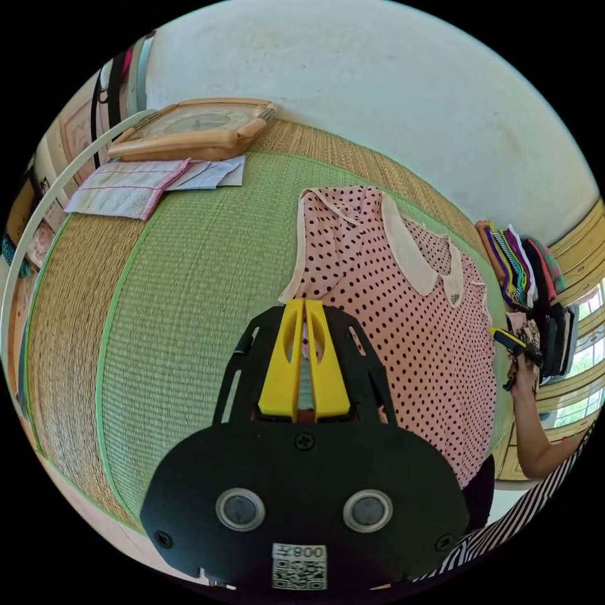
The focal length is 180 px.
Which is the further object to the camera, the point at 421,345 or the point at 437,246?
the point at 437,246

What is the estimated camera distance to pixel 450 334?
1.042 ft

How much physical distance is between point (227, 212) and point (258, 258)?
102mm

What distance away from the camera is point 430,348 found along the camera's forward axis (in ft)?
0.938

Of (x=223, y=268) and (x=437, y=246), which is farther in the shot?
(x=437, y=246)

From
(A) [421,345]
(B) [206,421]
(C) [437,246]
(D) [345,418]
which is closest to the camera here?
(D) [345,418]

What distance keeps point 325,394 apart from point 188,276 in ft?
0.752

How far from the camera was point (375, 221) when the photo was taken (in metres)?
0.324

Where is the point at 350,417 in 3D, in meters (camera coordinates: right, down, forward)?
(0.018, 0.043, 0.062)

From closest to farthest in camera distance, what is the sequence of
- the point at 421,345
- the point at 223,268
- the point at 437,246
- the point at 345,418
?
the point at 345,418 < the point at 223,268 < the point at 421,345 < the point at 437,246

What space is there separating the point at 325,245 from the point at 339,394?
24.9 cm

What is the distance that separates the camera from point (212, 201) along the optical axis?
0.809 feet

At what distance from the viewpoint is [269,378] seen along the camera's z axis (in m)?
0.072

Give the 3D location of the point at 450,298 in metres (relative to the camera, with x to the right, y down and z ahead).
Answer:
(0.362, -0.027, 0.353)

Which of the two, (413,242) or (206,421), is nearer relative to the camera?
(206,421)

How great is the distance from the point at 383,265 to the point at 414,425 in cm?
29.4

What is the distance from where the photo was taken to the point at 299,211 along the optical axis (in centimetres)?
27.9

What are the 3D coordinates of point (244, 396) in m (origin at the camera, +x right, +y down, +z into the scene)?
(-0.025, 0.035, 0.065)

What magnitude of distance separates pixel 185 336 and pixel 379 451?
0.728ft

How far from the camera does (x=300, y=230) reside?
0.269 metres

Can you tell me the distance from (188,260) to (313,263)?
17.9 centimetres

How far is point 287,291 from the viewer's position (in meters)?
0.230

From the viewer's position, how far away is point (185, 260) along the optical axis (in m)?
0.211
